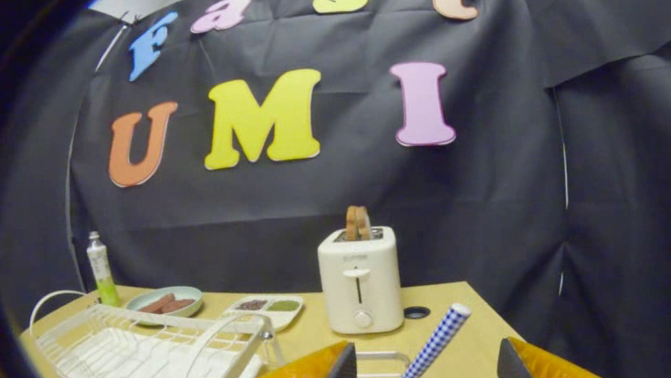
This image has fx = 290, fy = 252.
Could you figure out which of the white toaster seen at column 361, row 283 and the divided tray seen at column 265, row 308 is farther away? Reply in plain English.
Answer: Looks like the divided tray.
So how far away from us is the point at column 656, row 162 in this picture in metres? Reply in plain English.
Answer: It's roughly 0.320 metres from the lens.
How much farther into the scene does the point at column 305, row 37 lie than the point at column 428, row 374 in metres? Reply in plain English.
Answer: I'd say 0.557 metres.
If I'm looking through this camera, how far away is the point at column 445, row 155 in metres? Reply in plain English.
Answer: Roughly 0.746 metres from the viewpoint.
